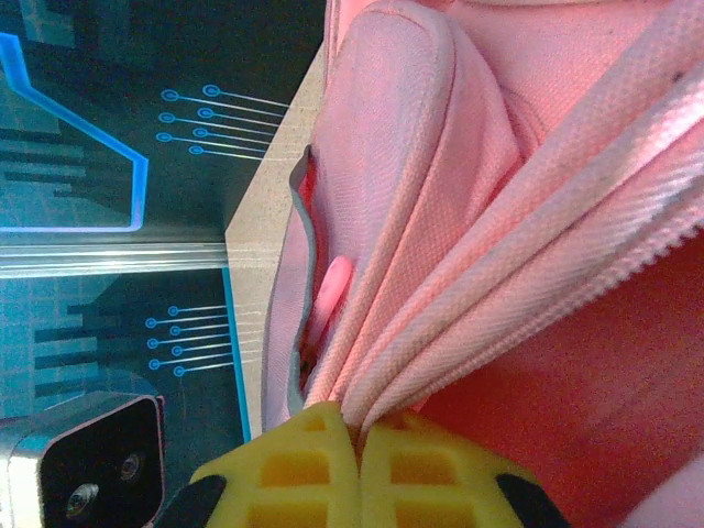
Euclidean the surface at 8,393–the surface at 222,322 (cm): 33.4
the surface at 8,393 depth (cm): 64.1
far object the surface at 158,210 vs the surface at 22,172: surface at 158,210
range the surface at 22,172 to the surface at 205,153 (cm): 21.3
